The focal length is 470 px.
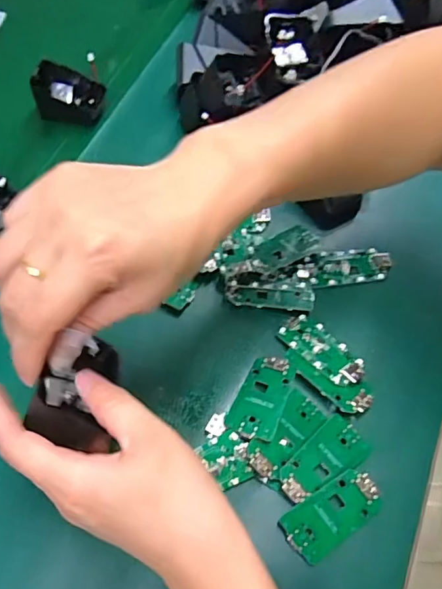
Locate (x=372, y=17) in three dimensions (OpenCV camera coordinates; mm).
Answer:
(116, -220, 457)

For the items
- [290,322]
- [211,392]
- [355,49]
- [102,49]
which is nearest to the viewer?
[211,392]

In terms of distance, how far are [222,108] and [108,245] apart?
282mm

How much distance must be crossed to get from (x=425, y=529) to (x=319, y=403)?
100 millimetres

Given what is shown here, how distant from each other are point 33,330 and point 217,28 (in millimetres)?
392

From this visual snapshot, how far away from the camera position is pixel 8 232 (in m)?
0.212

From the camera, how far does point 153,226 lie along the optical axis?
0.663ft

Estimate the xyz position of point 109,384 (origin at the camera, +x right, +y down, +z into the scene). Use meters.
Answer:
(-0.056, 0.045, 0.224)

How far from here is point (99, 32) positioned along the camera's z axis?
620 mm

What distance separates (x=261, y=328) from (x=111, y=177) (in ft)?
0.584

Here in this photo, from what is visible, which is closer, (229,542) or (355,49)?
(229,542)

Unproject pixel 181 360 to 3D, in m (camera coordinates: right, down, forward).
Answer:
(-0.031, 0.050, 0.341)

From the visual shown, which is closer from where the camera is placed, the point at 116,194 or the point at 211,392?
the point at 116,194

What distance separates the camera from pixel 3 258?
0.670 ft

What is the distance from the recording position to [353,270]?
0.399 m

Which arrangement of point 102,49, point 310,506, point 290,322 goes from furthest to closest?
point 102,49 > point 290,322 > point 310,506

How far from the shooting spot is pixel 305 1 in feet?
1.607

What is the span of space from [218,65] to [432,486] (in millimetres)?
363

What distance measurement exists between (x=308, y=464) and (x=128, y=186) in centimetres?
20.1

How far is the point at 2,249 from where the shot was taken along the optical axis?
0.208 m

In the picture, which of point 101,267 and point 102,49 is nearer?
point 101,267

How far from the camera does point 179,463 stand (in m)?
0.194

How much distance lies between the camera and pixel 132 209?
0.202 m
